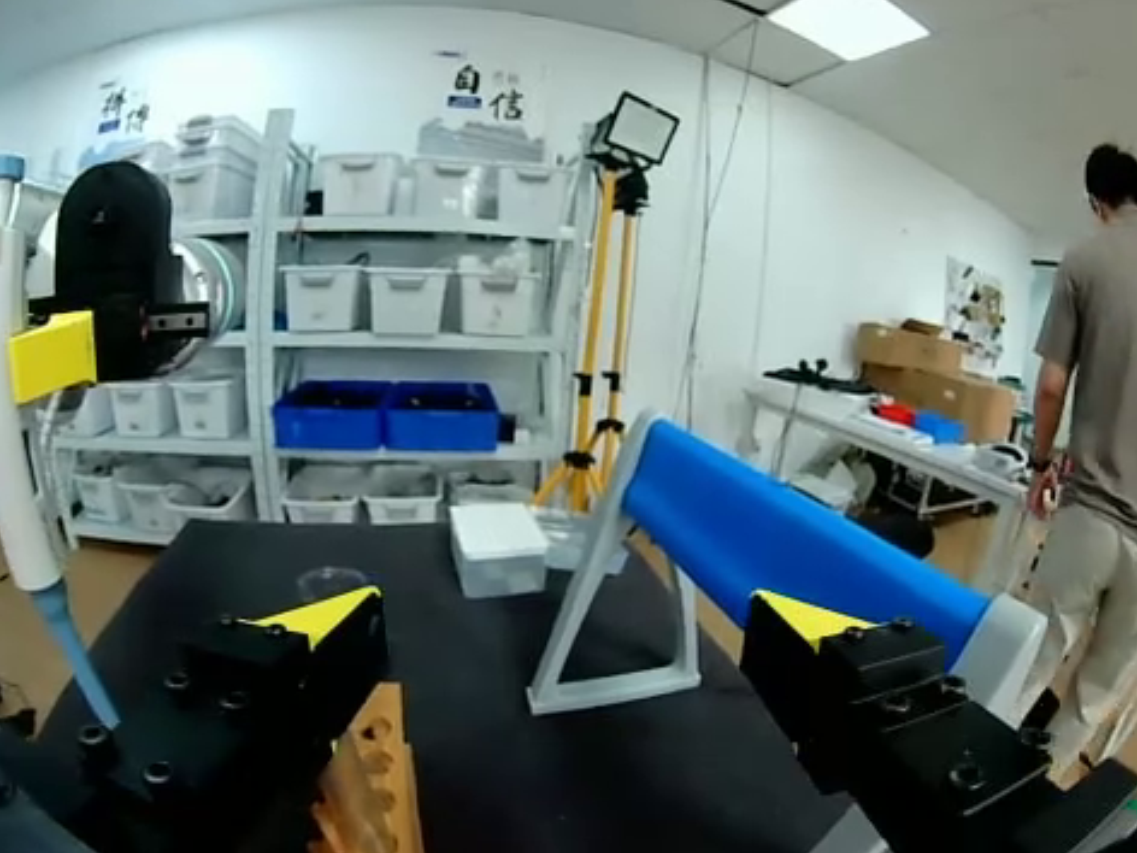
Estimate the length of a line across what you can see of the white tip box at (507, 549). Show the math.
Real size ≈ 11.0 cm
Edges: (453, 553), (547, 547)
Apparent size = √((547 − 453)² + (553 − 547)²) = 94 px
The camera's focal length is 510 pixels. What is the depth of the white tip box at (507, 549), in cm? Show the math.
Distance from the camera = focal length × real size ÷ apparent size = 510 × 11.0 ÷ 94 = 59.7 cm
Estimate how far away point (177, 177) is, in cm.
132.6
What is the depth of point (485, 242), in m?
2.048
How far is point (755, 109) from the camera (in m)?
2.451
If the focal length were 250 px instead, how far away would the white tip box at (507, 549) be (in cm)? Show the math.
Distance from the camera = focal length × real size ÷ apparent size = 250 × 11.0 ÷ 94 = 29.3 cm
